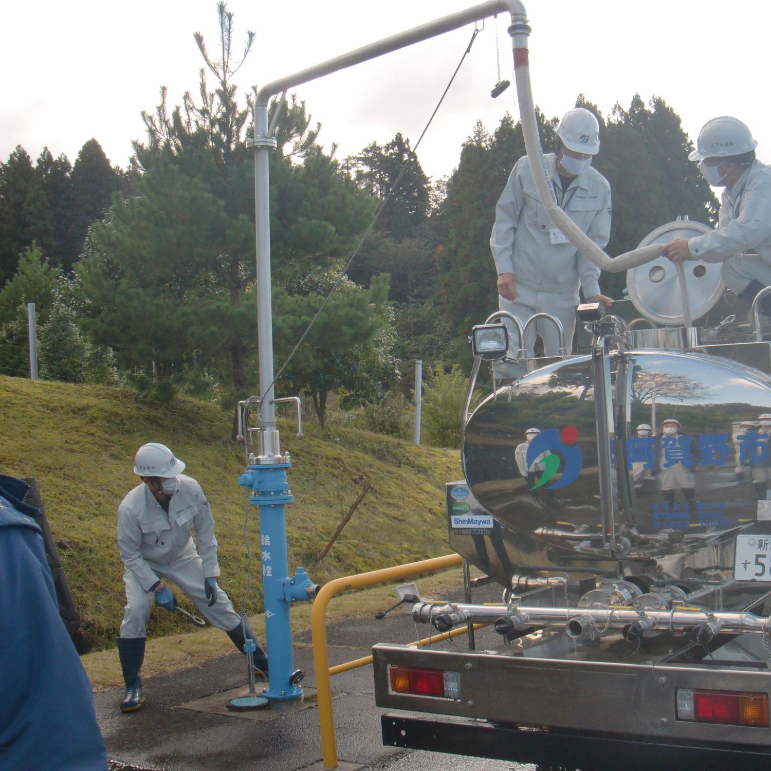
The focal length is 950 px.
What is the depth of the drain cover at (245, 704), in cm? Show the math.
Edge pixels: (225, 707), (269, 700)
Actual size ~ 29.9 cm
Size in the image = sqrt((269 - 225)**2 + (707 - 700)**2) = 45 px
Depth = focal length * actual size / size in the image = 950 * 29.9 / 45 = 631.2 cm
